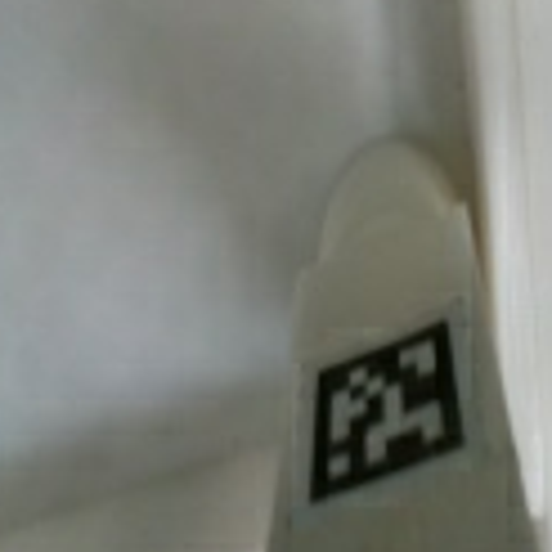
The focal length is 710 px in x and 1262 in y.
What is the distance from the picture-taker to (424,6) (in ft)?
0.473

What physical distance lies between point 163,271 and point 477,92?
7.5 centimetres

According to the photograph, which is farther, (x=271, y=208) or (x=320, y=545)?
(x=271, y=208)

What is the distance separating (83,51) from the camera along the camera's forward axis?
0.154 m

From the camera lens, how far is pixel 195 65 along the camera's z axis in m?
0.152

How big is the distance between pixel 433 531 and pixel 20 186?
0.114 meters

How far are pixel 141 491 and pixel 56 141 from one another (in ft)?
0.162

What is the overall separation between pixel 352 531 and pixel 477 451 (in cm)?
1.6

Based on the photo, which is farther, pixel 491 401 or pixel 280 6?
pixel 280 6

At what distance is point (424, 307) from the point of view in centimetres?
10.7

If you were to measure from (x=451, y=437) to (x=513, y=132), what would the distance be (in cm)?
4.8

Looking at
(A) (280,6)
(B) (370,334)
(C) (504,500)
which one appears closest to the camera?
(C) (504,500)

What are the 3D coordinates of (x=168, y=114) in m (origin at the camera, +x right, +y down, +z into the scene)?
(-0.022, -0.019, 0.155)

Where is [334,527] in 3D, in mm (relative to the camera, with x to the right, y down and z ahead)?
(7, 17, 84)

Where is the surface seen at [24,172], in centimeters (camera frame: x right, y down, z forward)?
(-5.3, -1.2, 16.1)

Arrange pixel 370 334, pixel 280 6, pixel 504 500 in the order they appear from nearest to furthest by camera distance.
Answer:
pixel 504 500 → pixel 370 334 → pixel 280 6

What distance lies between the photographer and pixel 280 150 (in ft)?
0.505

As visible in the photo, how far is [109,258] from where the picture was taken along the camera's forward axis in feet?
0.535

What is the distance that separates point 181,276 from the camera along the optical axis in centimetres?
16.2

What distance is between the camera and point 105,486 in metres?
0.176

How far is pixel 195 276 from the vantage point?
162mm

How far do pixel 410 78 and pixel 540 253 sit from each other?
36 millimetres

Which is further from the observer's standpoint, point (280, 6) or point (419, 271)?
point (280, 6)
